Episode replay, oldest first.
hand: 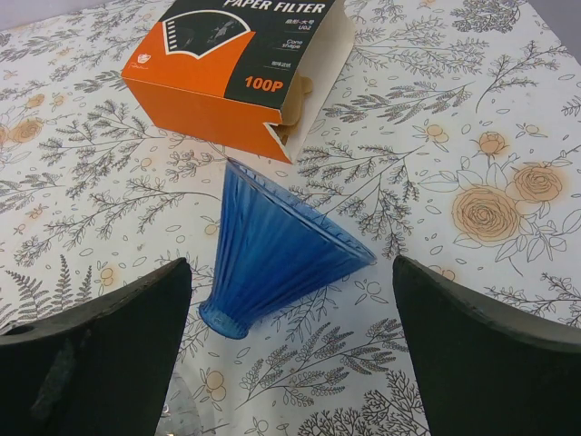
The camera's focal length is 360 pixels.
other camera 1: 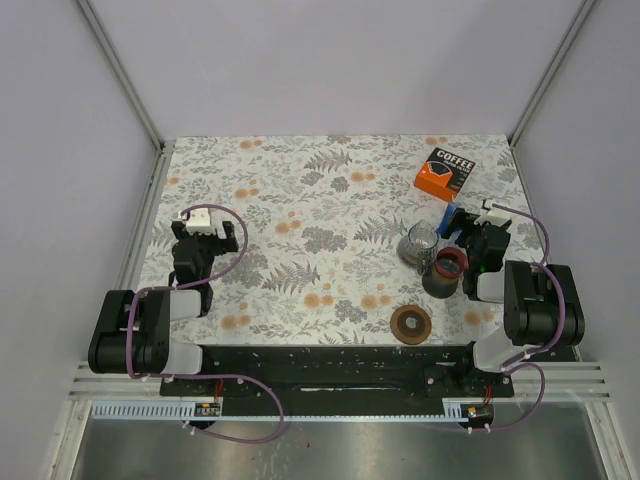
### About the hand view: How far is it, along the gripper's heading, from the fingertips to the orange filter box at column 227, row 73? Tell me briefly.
Around 14.0 centimeters forward.

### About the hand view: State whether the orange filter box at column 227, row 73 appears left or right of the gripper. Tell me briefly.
That's left.

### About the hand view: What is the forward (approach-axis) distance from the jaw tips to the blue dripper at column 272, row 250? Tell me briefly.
1.6 centimeters more.

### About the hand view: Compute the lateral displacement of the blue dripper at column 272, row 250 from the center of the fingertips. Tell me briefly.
Estimate: 0.8 centimeters left.

